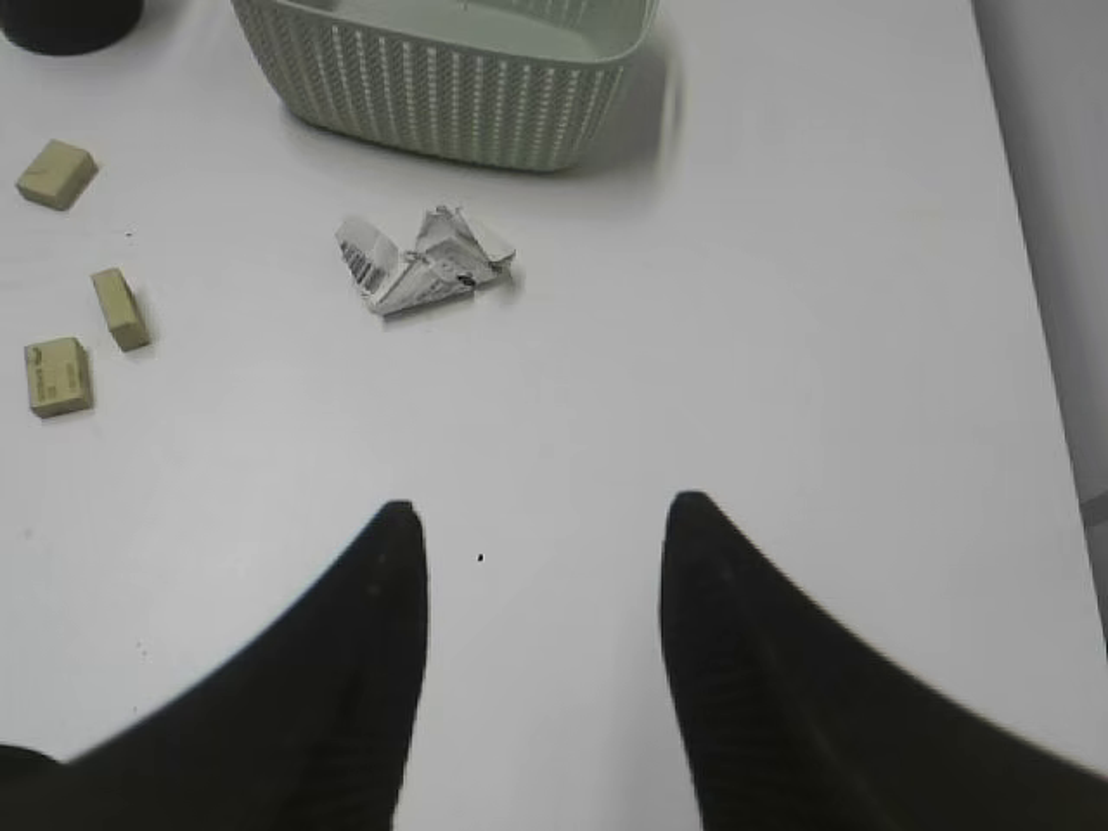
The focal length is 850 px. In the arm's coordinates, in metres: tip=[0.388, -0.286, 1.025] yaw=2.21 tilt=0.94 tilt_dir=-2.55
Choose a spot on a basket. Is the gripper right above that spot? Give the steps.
Basket: at (487, 82)
Spot straight below the gripper: (498, 753)
Error right in the image ≈ -0.013 m
Error up in the image ≈ 0.280 m
Image right, in the arm's axes = (cos(yaw), sin(yaw)) = (cos(2.21), sin(2.21)) = (-0.597, 0.803)
Image up, in the arm's axes = (-sin(yaw), cos(yaw)) = (-0.803, -0.597)
Move = error right × image right + error up × image up = -0.013 × (-0.597, 0.803) + 0.280 × (-0.803, -0.597) = (-0.217, -0.178) m
Target = tip + move = (0.388, -0.286) + (-0.217, -0.178) = (0.171, -0.464) m
Length of the move = √((-0.217)² + (-0.178)²) = 0.281 m
Lined up (within 0.02 m)? 0.281 ≥ 0.02, so no
